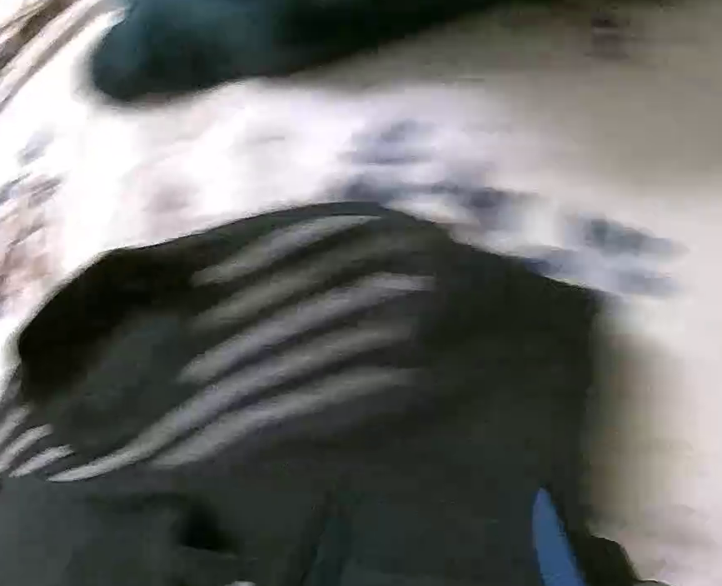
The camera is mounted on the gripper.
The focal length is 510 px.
[request] Quick one: depth of the spot at (541, 304)? Give it in mm.
[reply] Approximately 204 mm
[request] How far off is the spot at (476, 315) from the spot at (694, 36)? Give it in mm.
[reply] Approximately 233 mm
[request] In this image, is the spot at (694, 36) over 500 mm away from the camera? (Y/N)
[reply] N
[request] Depth to the spot at (476, 315), please. Give it in mm.
[reply] Approximately 211 mm
